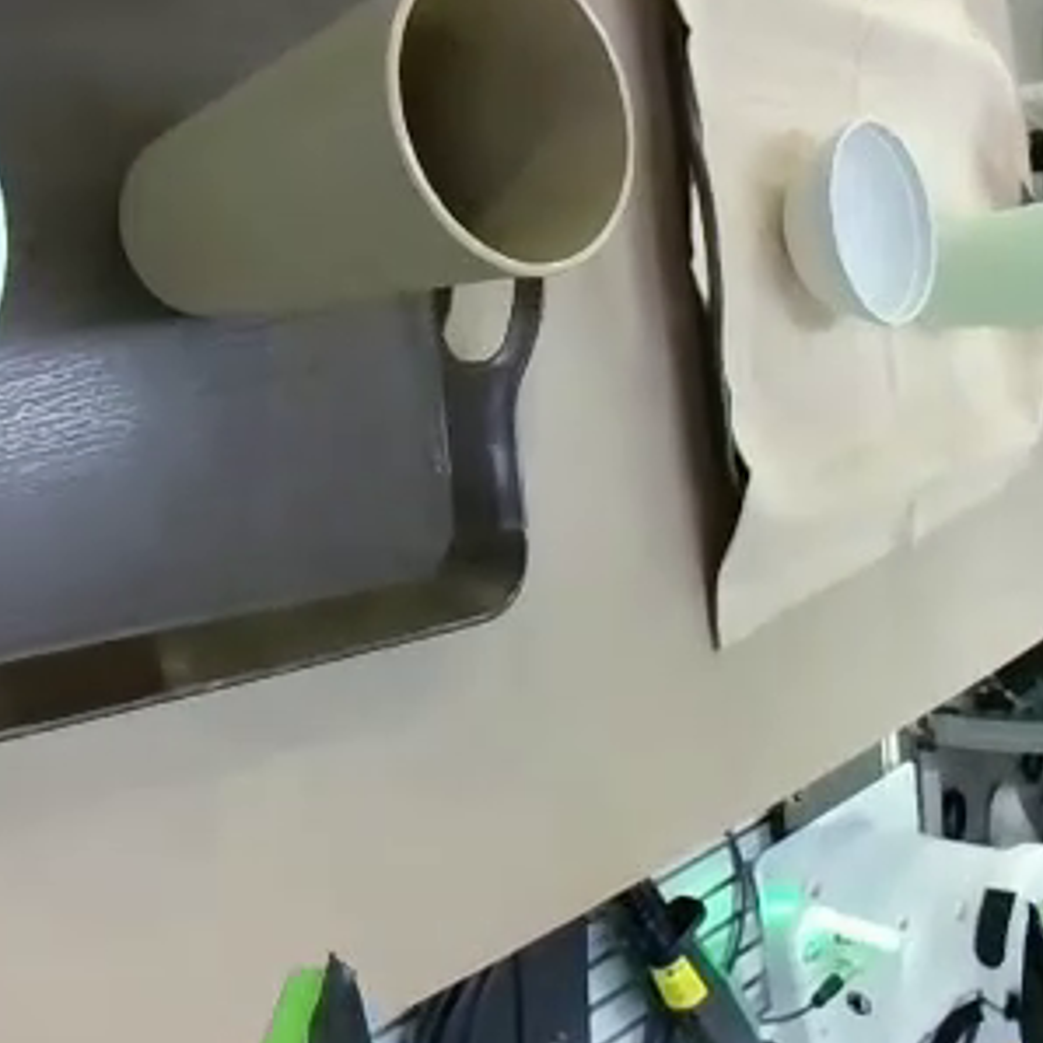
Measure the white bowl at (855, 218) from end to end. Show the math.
True size ≈ 11.2 cm
Opposite edges: (861, 124), (861, 316)
Size in the image = 316 − 124 = 192 px
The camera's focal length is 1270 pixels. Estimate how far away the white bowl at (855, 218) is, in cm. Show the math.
Distance from the camera = focal length × true size ÷ size in the image = 1270 × 11.2 ÷ 192 = 74.1 cm
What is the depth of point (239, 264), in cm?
37.1
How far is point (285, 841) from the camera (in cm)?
47.2
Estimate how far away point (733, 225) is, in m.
0.67
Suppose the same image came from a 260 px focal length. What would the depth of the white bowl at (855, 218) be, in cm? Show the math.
Distance from the camera = focal length × true size ÷ size in the image = 260 × 11.2 ÷ 192 = 15.2 cm
